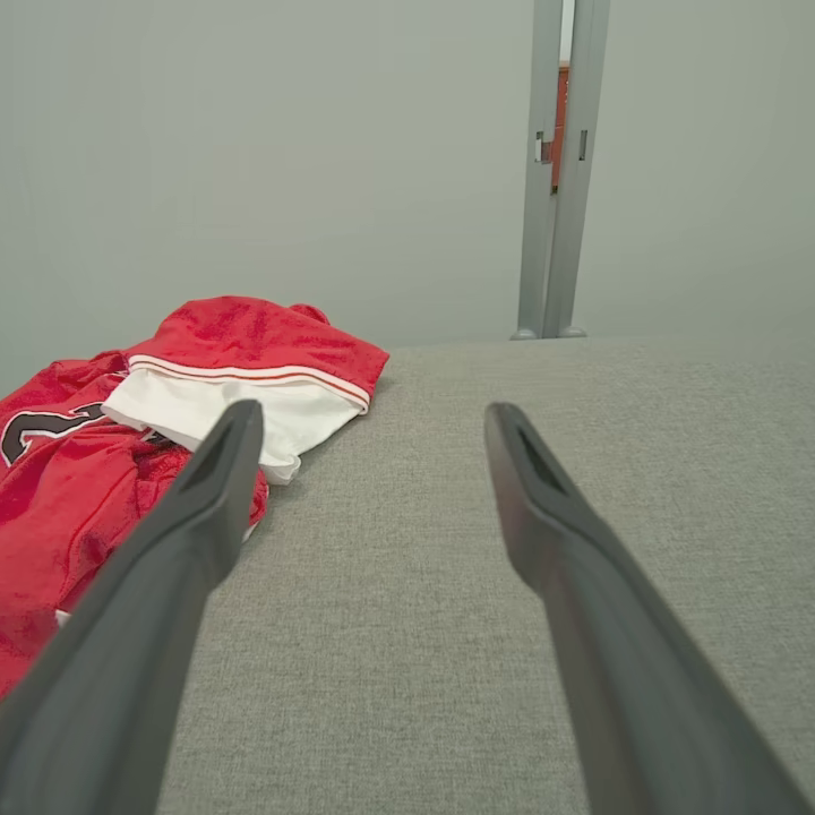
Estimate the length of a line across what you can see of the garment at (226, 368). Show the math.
Actual span: about 14.8 cm
Opposite edges: (151, 339), (351, 417)
Span in pixels = sqrt((351 - 151)^2 + (417 - 339)^2) = 215 px
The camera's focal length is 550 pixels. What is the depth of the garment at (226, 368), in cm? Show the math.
Distance from the camera = focal length * actual span / span in pixels = 550 * 14.8 / 215 = 37.9 cm
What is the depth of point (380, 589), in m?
0.262
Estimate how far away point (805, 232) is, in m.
0.695
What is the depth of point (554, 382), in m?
0.405
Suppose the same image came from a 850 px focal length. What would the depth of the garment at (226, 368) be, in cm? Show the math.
Distance from the camera = focal length * actual span / span in pixels = 850 * 14.8 / 215 = 58.5 cm
